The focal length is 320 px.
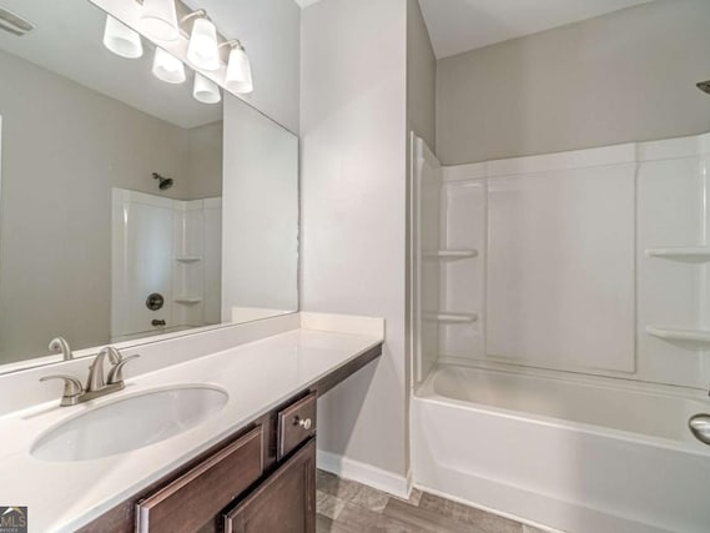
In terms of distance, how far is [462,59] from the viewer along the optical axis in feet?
7.39

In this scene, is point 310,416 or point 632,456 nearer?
point 310,416

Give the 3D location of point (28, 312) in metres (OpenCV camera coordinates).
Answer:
(-0.90, 0.13, 0.84)

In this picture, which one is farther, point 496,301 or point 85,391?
point 496,301

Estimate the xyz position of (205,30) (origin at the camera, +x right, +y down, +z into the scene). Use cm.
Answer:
(-58, -91, 120)

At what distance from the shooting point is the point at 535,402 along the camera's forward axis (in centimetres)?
194

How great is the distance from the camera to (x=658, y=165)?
5.83ft

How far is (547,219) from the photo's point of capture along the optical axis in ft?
6.61

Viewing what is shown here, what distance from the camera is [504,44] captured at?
2.14 meters

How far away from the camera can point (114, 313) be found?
1034 millimetres

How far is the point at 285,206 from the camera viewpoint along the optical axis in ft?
5.79

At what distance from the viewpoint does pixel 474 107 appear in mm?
2224

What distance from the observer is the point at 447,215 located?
7.40 feet

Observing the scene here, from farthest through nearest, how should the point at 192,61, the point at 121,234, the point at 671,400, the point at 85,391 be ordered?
the point at 671,400 > the point at 192,61 > the point at 121,234 > the point at 85,391

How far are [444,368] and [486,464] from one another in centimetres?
68

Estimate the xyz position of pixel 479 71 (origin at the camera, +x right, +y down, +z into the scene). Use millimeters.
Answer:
(861, -1348, 2207)

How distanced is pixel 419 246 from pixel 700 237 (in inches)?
57.4

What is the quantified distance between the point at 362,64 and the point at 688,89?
5.86 feet

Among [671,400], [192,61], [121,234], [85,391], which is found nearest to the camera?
[85,391]

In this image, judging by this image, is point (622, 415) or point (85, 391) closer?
point (85, 391)

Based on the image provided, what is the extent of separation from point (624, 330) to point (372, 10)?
2222mm

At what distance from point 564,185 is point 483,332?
1.05m

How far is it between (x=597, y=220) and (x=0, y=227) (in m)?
2.60
